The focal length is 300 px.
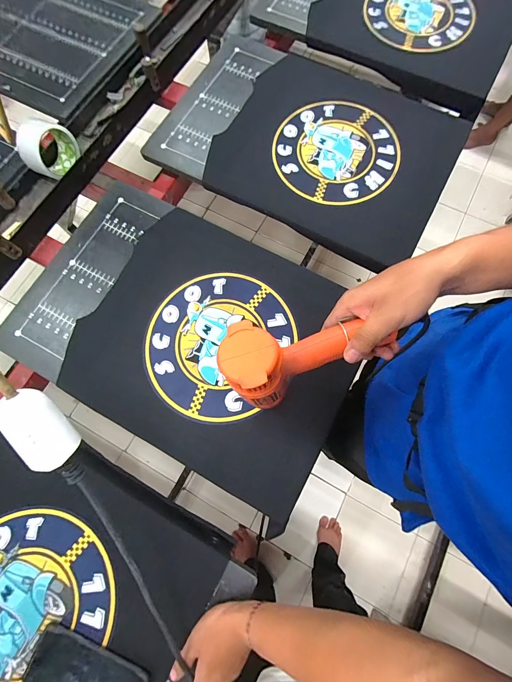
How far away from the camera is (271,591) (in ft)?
3.57

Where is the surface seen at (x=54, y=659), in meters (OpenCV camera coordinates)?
(-0.276, 0.436, 0.403)

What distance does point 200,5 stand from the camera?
0.78 m

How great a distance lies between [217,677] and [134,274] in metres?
0.62

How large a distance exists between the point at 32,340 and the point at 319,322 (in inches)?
20.26

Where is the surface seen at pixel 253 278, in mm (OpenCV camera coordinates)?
(-5, -116, 553)

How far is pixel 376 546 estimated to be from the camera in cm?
121.6

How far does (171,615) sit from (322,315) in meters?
0.50

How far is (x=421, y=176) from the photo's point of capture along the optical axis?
0.63 m

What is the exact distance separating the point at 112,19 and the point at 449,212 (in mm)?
1642

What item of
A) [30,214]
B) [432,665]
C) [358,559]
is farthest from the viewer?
[358,559]

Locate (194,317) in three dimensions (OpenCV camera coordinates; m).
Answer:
(-0.111, -0.043, 0.535)

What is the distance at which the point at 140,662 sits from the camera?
40.9 cm

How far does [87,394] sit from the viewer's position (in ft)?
1.65

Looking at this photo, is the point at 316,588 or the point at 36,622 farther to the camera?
the point at 316,588

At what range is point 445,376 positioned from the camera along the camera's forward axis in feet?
0.98

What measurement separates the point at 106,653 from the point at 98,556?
0.387 ft

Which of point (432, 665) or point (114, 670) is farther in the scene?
point (114, 670)

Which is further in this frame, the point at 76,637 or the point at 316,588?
the point at 316,588

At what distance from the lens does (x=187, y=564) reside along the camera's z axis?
0.43 m

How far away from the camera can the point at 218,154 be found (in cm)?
64.3

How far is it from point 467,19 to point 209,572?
4.341 feet

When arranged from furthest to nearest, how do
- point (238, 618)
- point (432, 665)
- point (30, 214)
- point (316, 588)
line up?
point (316, 588) > point (30, 214) > point (238, 618) > point (432, 665)
